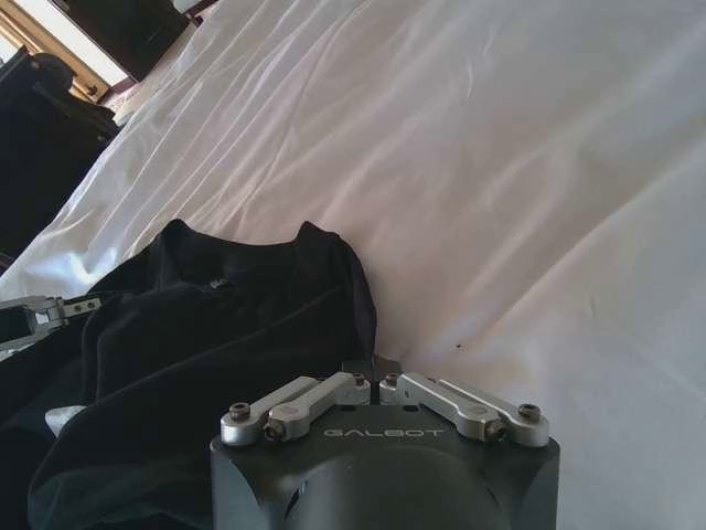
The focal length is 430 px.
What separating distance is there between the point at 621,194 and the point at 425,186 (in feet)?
0.35

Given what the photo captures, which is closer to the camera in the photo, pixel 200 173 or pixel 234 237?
pixel 234 237

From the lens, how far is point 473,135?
27.1 cm

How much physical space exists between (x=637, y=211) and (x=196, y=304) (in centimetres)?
25.8

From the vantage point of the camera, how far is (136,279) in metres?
0.39

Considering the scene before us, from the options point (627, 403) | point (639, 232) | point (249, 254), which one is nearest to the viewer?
point (627, 403)

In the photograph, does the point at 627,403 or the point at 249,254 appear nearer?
the point at 627,403

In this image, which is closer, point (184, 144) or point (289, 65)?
point (289, 65)

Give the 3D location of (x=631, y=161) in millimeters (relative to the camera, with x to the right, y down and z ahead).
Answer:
(138, -53, 208)

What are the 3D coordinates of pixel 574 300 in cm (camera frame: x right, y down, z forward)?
(10.0, 1.4, 19.1)

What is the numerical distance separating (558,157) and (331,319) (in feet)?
0.50

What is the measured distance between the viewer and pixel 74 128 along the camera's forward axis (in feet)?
9.47

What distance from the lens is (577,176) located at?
0.22 m

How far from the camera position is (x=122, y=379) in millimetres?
257

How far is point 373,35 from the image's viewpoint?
15.98 inches

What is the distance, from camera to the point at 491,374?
0.19 meters

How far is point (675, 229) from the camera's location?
182 mm

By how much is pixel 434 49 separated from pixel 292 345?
25.6 centimetres

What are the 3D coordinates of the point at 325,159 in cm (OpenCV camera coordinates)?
(-1.7, -8.7, 34.3)

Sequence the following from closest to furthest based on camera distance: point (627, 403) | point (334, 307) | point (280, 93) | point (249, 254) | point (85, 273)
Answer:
point (627, 403), point (334, 307), point (249, 254), point (280, 93), point (85, 273)

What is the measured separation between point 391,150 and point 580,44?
0.430 feet

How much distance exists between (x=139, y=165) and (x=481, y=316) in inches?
21.09

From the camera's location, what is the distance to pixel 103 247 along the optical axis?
0.52 metres
